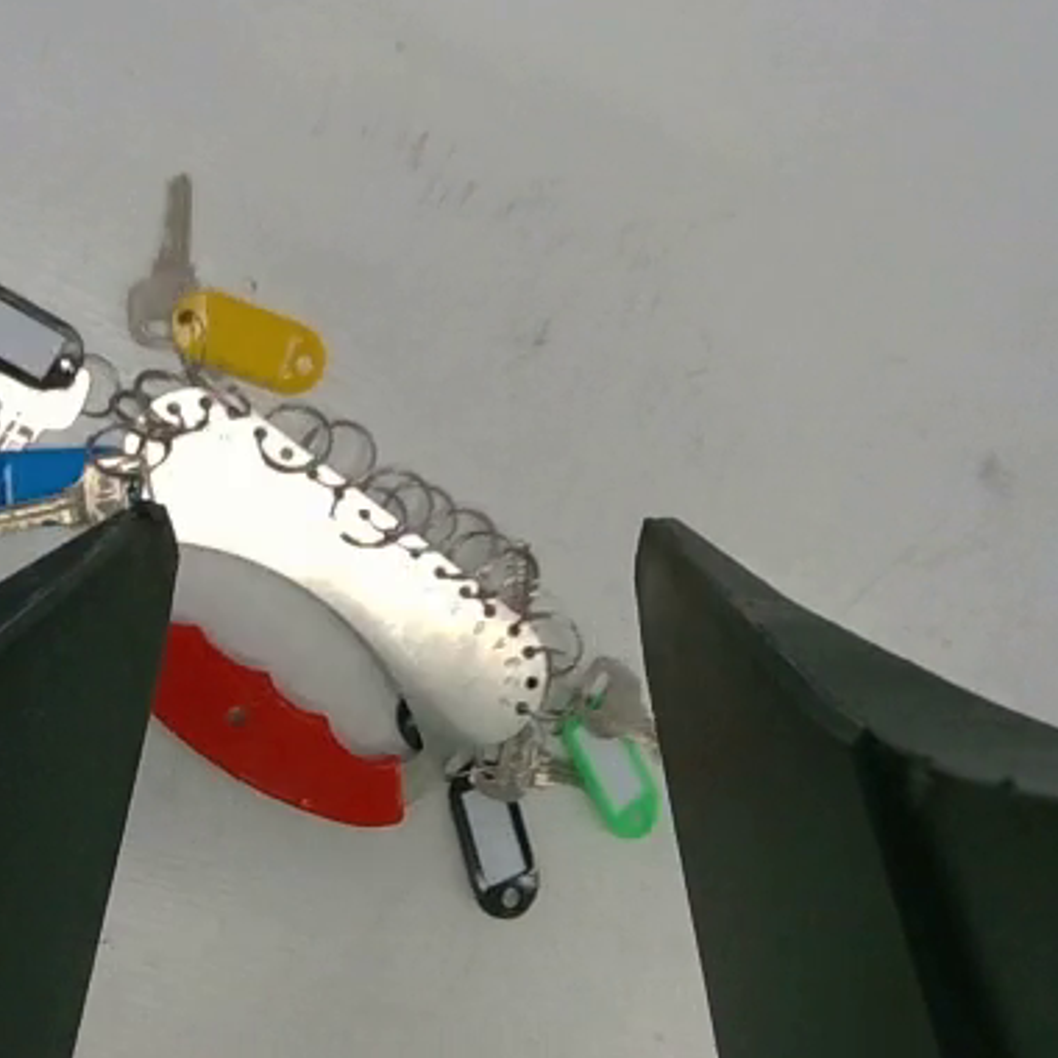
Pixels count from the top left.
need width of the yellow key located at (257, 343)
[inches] 0.9 in
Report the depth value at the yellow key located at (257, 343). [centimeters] 33.4 cm
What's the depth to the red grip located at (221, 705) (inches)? 12.6 in
